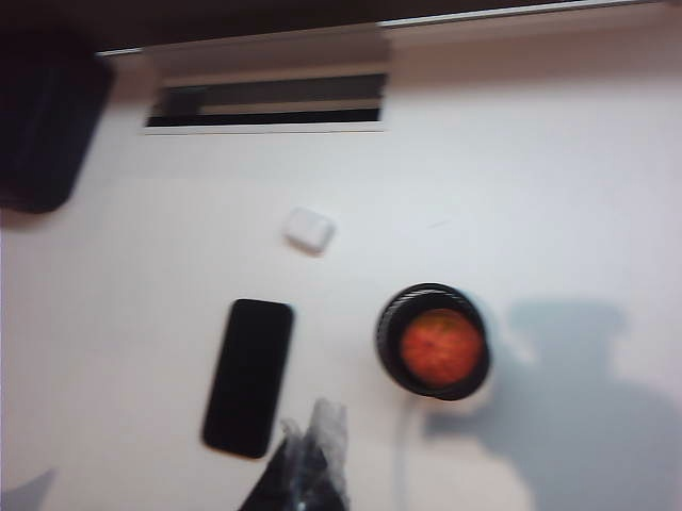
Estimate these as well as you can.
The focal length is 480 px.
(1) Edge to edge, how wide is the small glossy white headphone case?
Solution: 5.9 cm
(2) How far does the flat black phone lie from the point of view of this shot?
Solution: 52.9 cm
